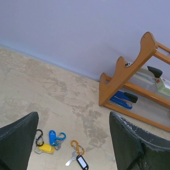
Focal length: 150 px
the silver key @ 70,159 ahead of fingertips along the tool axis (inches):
2.0
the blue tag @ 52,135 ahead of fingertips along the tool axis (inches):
4.3
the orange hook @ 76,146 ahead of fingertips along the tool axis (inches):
3.6
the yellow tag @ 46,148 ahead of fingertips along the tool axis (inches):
2.7
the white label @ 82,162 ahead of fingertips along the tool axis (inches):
1.8
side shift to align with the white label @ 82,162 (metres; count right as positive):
0.011
